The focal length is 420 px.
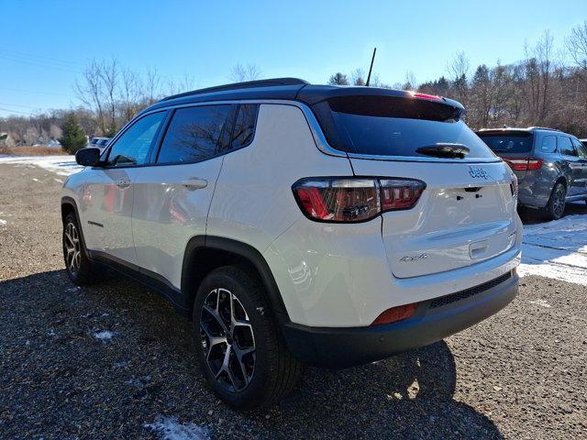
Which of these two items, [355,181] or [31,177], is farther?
[31,177]

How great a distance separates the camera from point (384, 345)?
190 cm

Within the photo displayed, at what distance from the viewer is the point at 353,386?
8.59 ft

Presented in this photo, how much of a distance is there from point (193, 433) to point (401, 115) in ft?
6.72

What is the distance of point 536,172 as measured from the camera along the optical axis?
7188 mm

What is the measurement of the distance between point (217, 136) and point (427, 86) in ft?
117

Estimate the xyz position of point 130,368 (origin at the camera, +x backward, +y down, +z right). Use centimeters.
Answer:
(-279, 100, -109)

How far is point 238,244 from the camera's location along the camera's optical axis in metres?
2.18

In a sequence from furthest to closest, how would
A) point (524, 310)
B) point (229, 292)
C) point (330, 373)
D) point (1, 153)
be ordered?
point (1, 153) → point (524, 310) → point (330, 373) → point (229, 292)

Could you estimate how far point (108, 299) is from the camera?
4000 millimetres

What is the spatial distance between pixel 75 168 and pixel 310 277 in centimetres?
2512

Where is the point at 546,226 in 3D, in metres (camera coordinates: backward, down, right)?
(-7.44, 0.12, 4.51)

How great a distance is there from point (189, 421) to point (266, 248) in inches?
42.6

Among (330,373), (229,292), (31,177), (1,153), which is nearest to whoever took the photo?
(229,292)

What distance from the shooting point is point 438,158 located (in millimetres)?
2166

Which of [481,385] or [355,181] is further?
[481,385]

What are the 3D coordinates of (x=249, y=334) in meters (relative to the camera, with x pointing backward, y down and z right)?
(-2.27, 0.62, -0.24)

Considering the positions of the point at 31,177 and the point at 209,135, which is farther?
the point at 31,177

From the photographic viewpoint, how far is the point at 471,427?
2.25m

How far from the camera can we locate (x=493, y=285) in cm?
239

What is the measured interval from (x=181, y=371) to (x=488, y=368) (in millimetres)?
2074

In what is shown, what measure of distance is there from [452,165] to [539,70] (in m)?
41.7

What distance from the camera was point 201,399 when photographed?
2.47 metres
